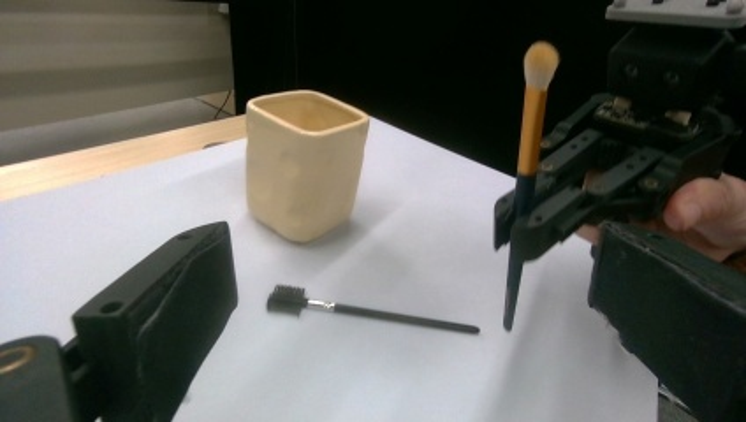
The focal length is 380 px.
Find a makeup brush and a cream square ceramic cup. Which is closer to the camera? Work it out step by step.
Makeup brush: at (542, 57), depth ~ 12.7 cm
Cream square ceramic cup: at (301, 185), depth ~ 30.2 cm
Compare the depths: 12.7 < 30.2
Closer to the camera: makeup brush
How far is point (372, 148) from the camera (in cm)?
54.2
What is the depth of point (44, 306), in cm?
24.4
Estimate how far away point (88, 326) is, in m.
0.05
